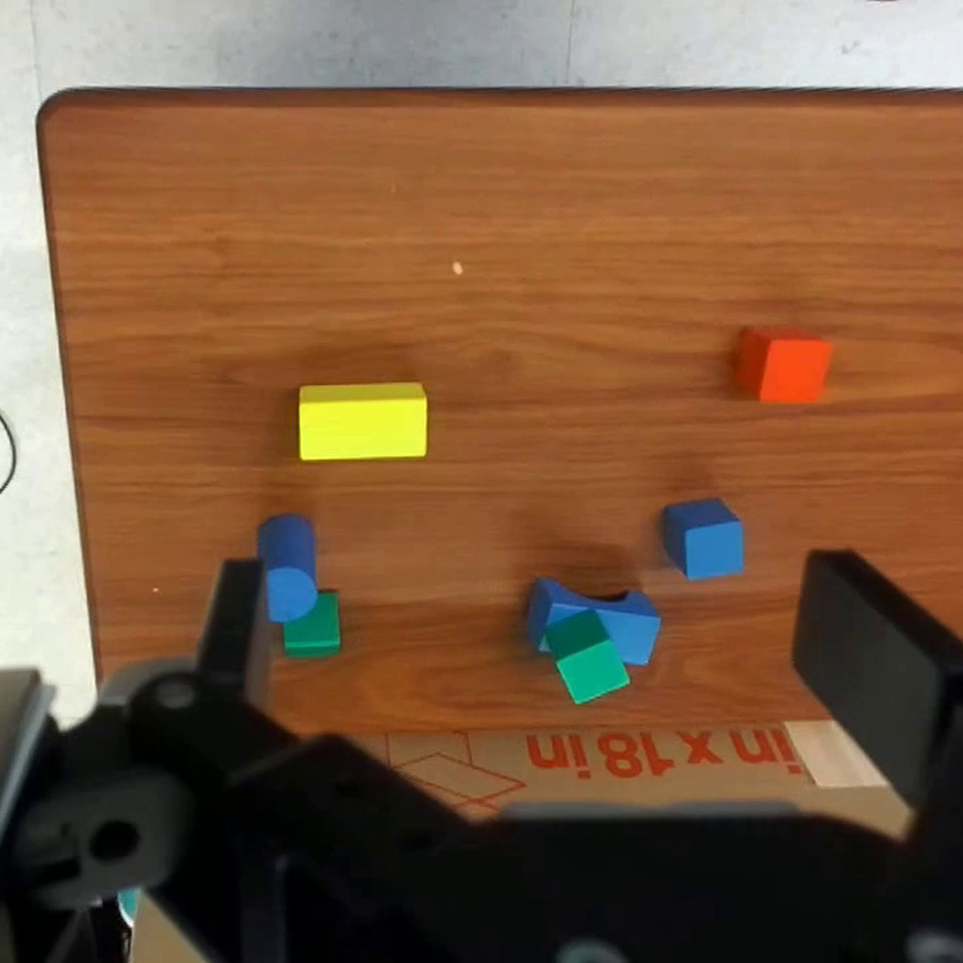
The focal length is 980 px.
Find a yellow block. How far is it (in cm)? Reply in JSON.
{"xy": [363, 419], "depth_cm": 46.9}
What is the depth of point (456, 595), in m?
0.541
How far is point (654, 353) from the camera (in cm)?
49.2
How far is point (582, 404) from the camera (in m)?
0.501
